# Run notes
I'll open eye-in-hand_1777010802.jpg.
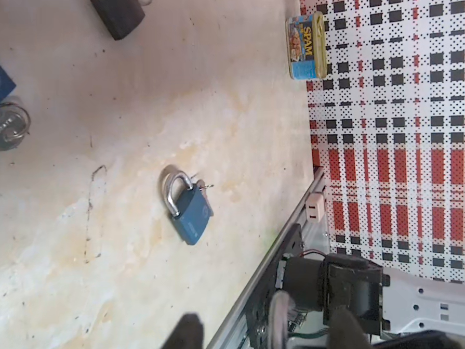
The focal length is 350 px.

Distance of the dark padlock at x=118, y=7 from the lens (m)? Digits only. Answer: 0.23
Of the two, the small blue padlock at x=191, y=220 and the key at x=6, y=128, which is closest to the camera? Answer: key
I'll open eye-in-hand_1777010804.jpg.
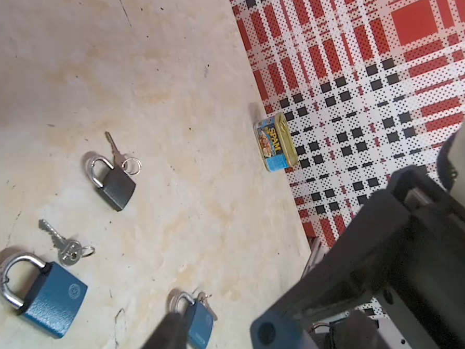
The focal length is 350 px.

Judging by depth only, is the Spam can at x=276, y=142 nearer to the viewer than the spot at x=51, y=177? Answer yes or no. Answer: No
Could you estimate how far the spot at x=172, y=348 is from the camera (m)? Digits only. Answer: 0.09
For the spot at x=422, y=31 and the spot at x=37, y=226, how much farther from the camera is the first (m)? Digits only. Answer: 0.34
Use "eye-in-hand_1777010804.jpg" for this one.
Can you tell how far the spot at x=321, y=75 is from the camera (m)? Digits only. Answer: 0.74
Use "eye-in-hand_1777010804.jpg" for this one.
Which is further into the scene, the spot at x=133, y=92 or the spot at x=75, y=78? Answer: spot at x=133, y=92
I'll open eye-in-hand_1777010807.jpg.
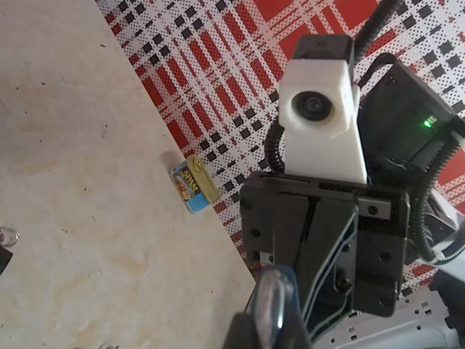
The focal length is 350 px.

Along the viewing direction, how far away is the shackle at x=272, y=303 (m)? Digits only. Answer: 0.09
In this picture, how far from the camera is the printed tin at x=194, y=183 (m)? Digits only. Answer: 0.70
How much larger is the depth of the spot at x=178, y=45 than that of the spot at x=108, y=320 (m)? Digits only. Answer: 0.34
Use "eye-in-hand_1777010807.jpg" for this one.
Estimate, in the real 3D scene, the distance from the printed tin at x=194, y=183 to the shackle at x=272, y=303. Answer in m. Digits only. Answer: 0.62
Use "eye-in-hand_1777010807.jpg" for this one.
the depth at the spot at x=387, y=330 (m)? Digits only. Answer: 0.47
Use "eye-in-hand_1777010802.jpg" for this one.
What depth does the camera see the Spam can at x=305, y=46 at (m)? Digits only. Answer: 0.53
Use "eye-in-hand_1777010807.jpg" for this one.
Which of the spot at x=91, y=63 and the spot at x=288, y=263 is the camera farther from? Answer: spot at x=91, y=63
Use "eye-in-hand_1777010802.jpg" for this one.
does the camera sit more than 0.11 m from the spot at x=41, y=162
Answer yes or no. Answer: Yes
